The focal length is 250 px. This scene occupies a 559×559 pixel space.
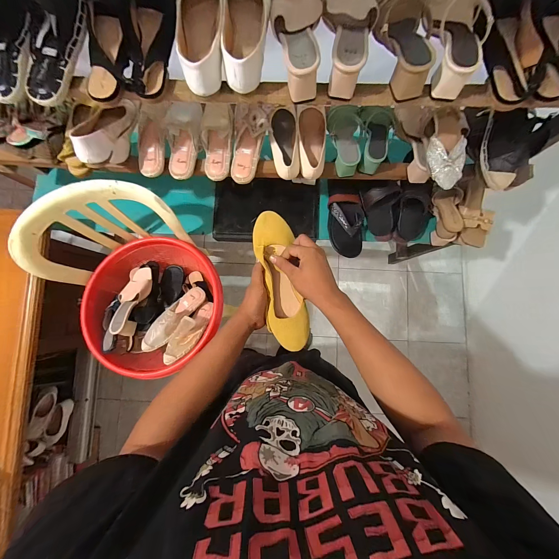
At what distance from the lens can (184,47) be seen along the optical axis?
0.45 metres

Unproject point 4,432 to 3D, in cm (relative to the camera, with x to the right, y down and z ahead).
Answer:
(-73.8, 41.1, 67.2)

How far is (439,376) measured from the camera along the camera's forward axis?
1.33 m

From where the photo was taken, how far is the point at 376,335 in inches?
16.01

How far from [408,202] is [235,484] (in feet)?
2.71

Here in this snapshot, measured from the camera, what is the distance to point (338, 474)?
0.740 feet

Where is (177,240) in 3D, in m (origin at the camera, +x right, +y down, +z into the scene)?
(-0.355, -0.134, 0.866)

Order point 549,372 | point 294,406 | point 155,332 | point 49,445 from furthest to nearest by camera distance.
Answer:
point 49,445, point 549,372, point 155,332, point 294,406

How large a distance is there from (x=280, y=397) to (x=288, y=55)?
521 mm

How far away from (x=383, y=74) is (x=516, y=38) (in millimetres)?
217

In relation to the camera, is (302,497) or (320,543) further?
(302,497)

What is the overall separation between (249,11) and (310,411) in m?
0.67

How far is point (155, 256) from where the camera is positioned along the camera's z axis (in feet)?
3.29

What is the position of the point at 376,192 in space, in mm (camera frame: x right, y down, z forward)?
(306, -275, 791)

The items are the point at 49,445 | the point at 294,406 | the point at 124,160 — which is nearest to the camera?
the point at 294,406

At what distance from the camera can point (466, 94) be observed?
17.95 inches

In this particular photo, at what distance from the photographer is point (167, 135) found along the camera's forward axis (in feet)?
2.15

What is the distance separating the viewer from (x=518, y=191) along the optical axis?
112.1 centimetres

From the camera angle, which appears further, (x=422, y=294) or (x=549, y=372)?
(x=422, y=294)

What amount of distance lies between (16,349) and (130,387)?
33.18 inches

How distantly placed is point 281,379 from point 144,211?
67.5 centimetres

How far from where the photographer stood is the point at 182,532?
18.1 cm

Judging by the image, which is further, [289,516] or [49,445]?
[49,445]
